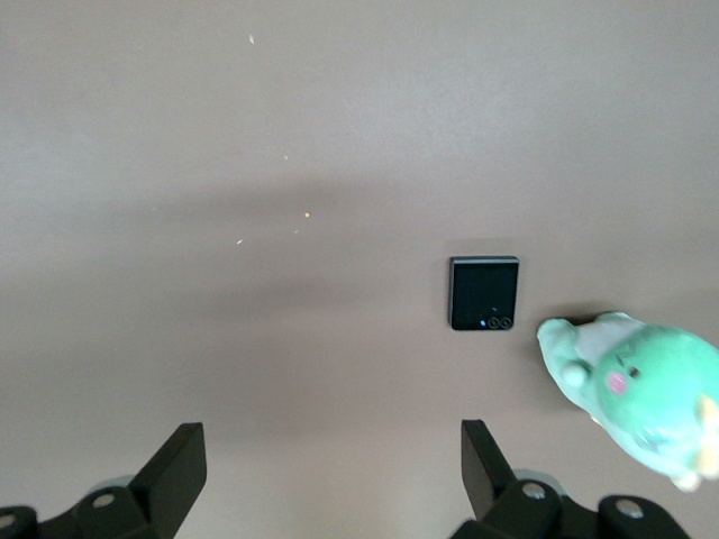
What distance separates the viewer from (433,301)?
0.49 metres

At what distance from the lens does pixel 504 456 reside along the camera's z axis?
54.5cm

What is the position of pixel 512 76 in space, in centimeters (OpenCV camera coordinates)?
(14.9, -19.3, 42.8)

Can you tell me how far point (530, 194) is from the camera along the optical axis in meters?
0.46

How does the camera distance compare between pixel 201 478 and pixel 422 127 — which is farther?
pixel 422 127

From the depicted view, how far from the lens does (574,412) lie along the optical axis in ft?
1.73

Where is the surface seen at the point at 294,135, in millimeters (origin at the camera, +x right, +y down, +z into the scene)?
(-69, -140, 447)

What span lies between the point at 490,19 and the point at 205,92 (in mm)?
290

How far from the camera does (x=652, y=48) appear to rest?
41.8 cm

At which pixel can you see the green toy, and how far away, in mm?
(647, 394), 339 mm

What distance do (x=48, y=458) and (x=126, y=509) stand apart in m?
0.61

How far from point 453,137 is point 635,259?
0.24m

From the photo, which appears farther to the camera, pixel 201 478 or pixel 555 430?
pixel 555 430

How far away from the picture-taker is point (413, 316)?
0.50m

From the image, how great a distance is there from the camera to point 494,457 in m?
0.12

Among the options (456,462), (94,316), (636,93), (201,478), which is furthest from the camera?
(456,462)

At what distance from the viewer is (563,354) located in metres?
0.44

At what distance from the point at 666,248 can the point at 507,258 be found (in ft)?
0.57
